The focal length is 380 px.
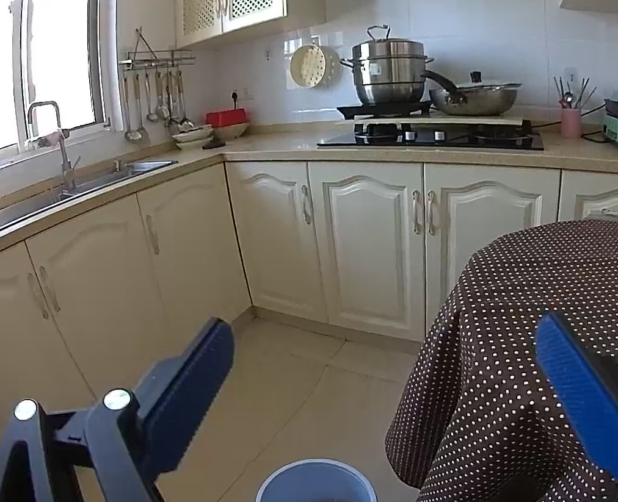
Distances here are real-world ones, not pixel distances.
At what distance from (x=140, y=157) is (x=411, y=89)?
1298mm

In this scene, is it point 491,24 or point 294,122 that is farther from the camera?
point 294,122

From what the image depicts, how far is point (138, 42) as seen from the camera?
152.5 cm

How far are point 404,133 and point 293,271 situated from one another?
26.85 inches

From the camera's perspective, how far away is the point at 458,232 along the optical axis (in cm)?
106.2

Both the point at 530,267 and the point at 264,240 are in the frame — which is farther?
the point at 264,240

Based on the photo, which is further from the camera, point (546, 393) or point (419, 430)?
point (419, 430)

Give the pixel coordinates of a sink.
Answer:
(74, 186)

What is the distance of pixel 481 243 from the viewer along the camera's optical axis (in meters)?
1.036

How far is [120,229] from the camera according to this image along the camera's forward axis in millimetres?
1102

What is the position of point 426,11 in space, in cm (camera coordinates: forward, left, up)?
(128.6, -45.5, 100.2)

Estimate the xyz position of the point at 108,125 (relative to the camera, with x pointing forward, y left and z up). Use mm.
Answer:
(1591, 1017, 572)

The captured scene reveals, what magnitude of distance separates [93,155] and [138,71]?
18.53 inches

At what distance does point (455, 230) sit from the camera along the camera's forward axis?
1.065 metres

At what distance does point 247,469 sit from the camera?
3.243 feet

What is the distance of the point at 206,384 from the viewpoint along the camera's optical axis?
10.8 cm

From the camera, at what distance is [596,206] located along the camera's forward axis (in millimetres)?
796

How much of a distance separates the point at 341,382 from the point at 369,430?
9.93 inches
